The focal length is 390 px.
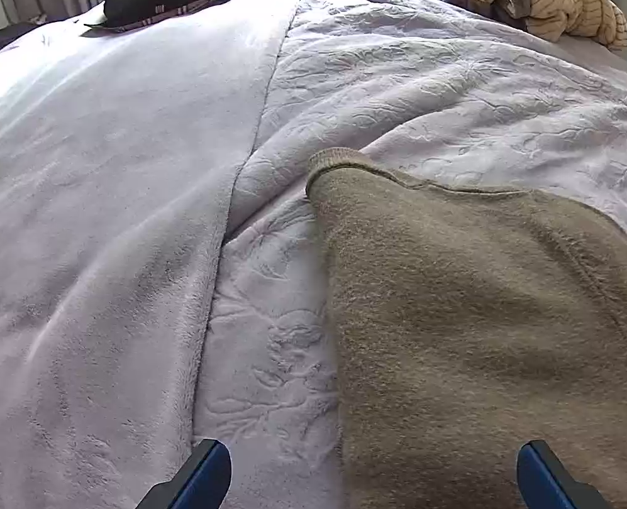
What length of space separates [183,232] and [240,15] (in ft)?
1.622

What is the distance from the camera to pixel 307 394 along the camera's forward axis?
0.639ft

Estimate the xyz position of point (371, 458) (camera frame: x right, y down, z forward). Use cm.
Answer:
(2.1, 7.8, 13.3)

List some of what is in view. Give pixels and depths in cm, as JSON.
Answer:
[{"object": "bare lilac blanket", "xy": [495, 96], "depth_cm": 38.4}, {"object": "bed", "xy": [55, 284], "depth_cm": 24.6}, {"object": "brown sweater", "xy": [483, 360], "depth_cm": 16.1}]

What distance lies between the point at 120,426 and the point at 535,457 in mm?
204

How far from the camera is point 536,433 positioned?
130mm

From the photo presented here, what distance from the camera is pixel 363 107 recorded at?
13.95 inches

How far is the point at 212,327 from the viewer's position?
0.227 metres

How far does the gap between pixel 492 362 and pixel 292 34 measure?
0.542 m

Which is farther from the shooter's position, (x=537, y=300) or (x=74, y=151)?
(x=74, y=151)

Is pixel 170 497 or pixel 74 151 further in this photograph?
pixel 74 151

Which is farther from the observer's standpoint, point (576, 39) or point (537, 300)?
point (576, 39)

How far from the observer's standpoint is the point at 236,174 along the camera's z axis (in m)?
0.302

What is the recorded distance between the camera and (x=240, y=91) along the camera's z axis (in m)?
0.399

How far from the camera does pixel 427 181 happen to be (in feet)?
0.887

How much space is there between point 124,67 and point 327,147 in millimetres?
347

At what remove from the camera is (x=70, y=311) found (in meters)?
0.229

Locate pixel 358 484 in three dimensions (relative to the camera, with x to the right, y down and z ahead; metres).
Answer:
(0.016, 0.090, 0.132)
